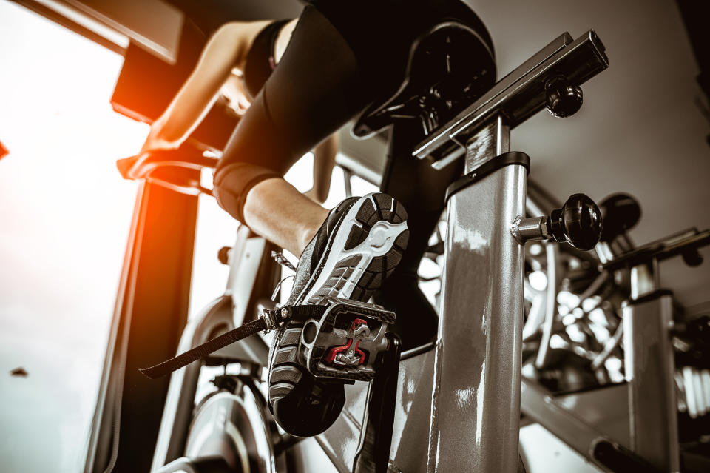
### Ranking the black pedal strap and the bike saddle at (435, 79) by distance from the camera, which comes out farther?
the bike saddle

### Quick one: depth of the cycling shoe?
524 millimetres

### Estimate the distance between the camera and the pedal.
473 millimetres

